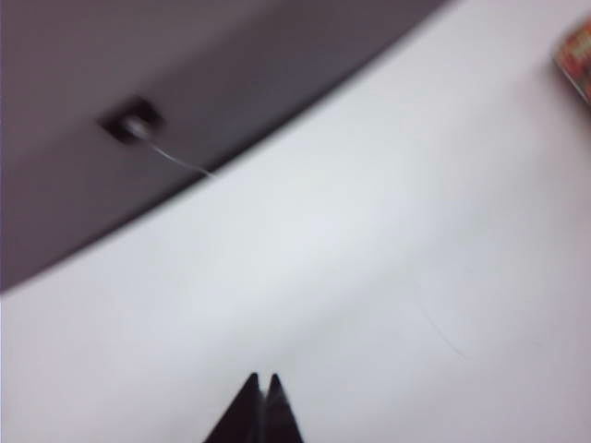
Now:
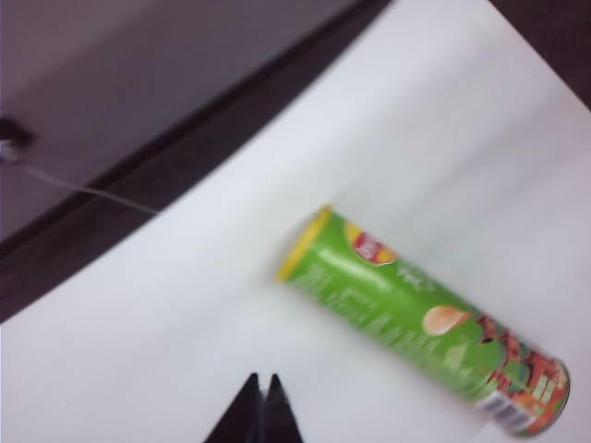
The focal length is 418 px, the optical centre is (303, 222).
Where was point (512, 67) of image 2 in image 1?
out of view
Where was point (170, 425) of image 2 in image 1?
[301, 311]
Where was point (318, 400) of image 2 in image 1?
[444, 297]
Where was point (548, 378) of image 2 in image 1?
out of view
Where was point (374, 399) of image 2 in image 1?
[504, 300]
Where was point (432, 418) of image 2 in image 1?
[569, 323]
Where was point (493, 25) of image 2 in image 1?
out of view
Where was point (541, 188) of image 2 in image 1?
out of view
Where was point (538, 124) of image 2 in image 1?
out of view
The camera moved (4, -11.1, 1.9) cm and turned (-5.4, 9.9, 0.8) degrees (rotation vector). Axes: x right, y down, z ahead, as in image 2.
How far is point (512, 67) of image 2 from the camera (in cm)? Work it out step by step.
Same point in image 1: out of view, so can't triangulate
Estimated depth ≈ 37.6 cm
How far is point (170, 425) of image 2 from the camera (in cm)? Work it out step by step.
Same point in image 1: (301, 311)
Lens distortion: small
Corrected for the turn = (301, 311) rotated by (5.4, -9.9, -0.8) degrees = (230, 272)
Disparity in y = 272 − 425 = -153 px
Pixels from centre = 272 − 222 = 50 px
Depth = (focal length × move down − pixels from centre × move ahead) / disparity = (418 × (-11.1) − 50 × 1.9) / (-153) = (-4639.8 − 95) / (-153) = -4734.8 / (-153) = 30.9 cm
